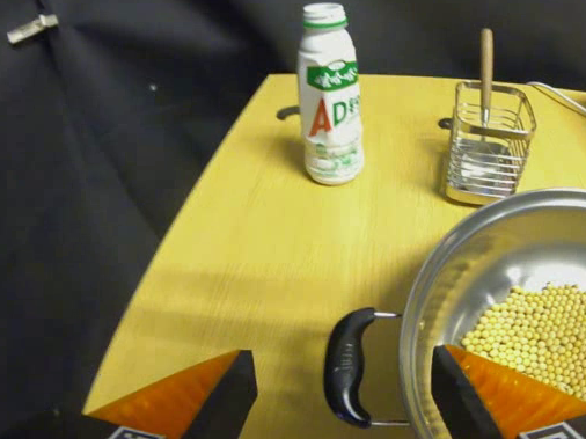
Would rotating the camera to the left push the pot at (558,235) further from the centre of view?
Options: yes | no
yes
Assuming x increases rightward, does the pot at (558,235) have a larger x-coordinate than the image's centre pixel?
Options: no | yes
yes
